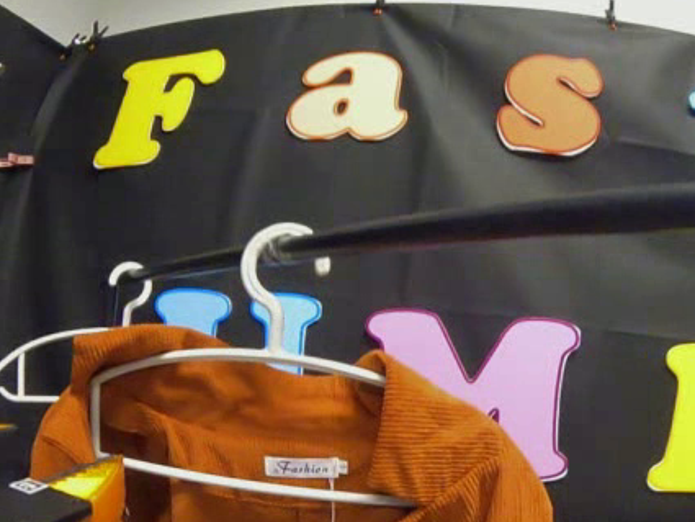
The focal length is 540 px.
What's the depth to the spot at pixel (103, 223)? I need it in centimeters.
Around 102.8 cm.
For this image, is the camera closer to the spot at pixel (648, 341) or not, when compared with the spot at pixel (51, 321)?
Yes.
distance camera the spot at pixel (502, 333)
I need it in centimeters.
Around 84.0 cm.
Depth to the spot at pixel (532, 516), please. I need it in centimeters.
Around 28.7 cm.
